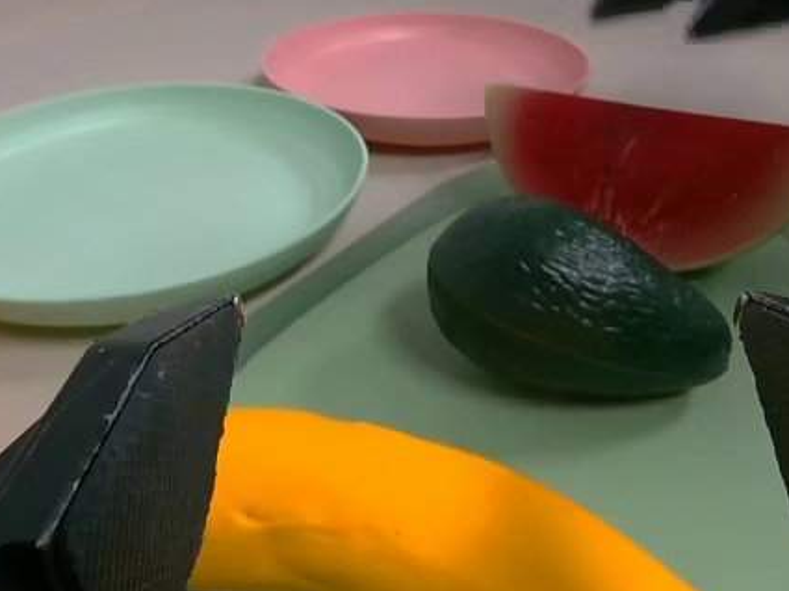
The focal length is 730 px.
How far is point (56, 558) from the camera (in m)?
0.056
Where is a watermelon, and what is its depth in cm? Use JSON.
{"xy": [613, 173], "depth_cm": 27.1}
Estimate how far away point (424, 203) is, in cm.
32.4
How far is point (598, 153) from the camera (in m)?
0.273
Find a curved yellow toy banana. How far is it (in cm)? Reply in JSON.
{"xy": [418, 536], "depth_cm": 14.5}
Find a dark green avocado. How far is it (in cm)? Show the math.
Pixel: (546, 298)
Edges: (435, 242), (710, 380)
Apparent span = sqrt((710 - 435)**2 + (380 - 242)**2) = 308 px
Physical span ~ 9.0 cm
Depth = focal length * physical span / apparent span = 730 * 9.0 / 308 = 21.3 cm
